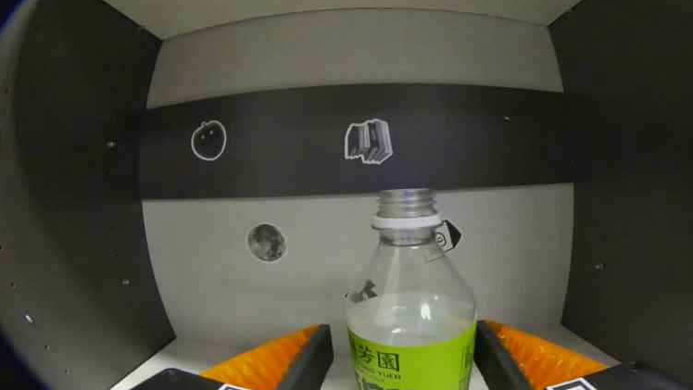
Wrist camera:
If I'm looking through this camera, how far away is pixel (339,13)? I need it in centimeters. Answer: 26.1 centimeters
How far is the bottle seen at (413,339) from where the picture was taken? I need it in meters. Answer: 0.104 meters
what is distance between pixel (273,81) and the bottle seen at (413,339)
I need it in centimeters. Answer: 27.0 centimeters
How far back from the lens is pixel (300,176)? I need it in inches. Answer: 10.6 inches
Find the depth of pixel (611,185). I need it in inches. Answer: 7.5 inches
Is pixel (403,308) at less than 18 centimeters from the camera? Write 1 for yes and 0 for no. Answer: 1
